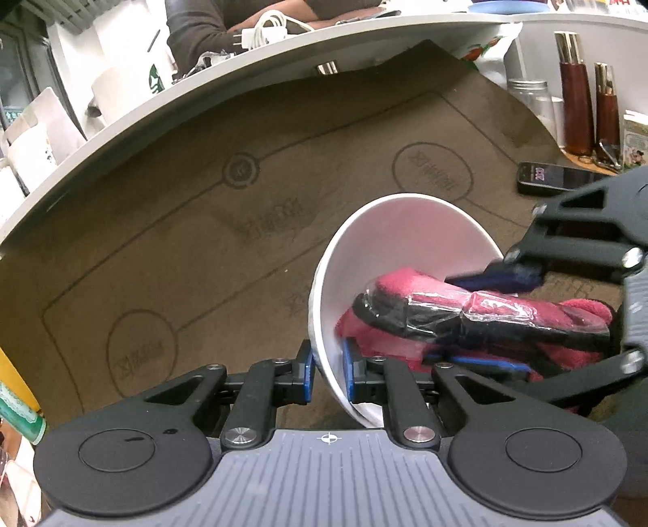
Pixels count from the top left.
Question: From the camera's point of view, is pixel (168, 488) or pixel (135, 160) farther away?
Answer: pixel (135, 160)

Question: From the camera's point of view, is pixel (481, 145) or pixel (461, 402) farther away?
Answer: pixel (481, 145)

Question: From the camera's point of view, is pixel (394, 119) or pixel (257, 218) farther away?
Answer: pixel (394, 119)

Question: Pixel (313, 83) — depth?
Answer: 343mm

